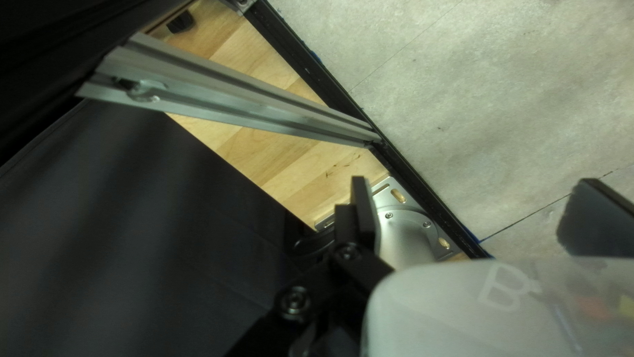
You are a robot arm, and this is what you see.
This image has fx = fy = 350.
Estimate depth: point [519, 193]. No need to be exact.
0.46 m
So how far is point [178, 225] from point [321, 74]? No need to be exact.
0.24 m
Can you tell how far point [72, 282] is from the camera? No need to be exact.
0.33 m
Which one's nearer, point [105, 229] or point [27, 20]?
Point [27, 20]
